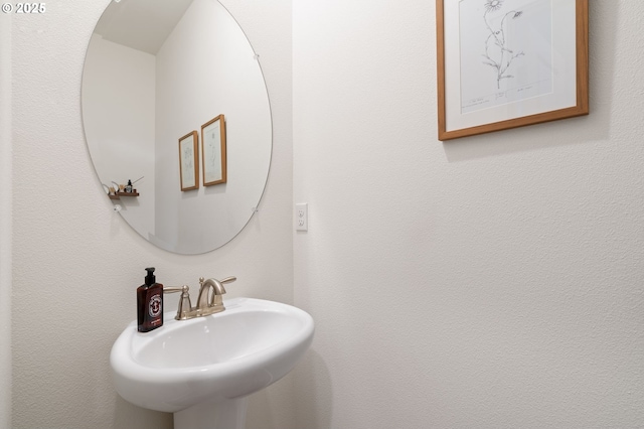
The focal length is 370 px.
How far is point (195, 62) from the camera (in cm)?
116.6
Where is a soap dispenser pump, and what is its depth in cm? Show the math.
Pixel: (149, 303)
Edge pixels: (148, 331), (151, 267)
Size in pixels = √((151 − 148)² + (331 − 267)²) = 64 px
Real size ≈ 16.8 cm
Distance from the camera = focal length × real size ÷ size in pixels = 370 × 16.8 ÷ 64 = 97.1 cm
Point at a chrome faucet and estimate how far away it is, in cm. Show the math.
Pixel: (202, 299)
Edge pixels: (177, 308), (236, 278)
Size in pixels = √((236 − 177)² + (308 − 278)²) = 66 px
Real size ≈ 19.3 cm
Distance from the camera = focal length × real size ÷ size in pixels = 370 × 19.3 ÷ 66 = 108.2 cm
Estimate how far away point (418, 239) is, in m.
1.02
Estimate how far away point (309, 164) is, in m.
1.33
